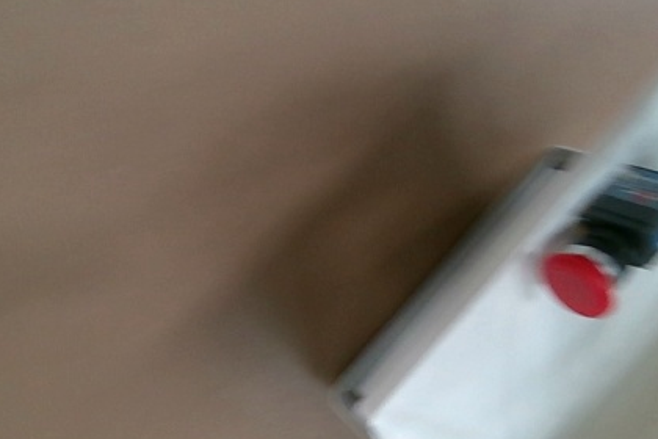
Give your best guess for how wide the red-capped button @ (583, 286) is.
Close to 3.8 centimeters.
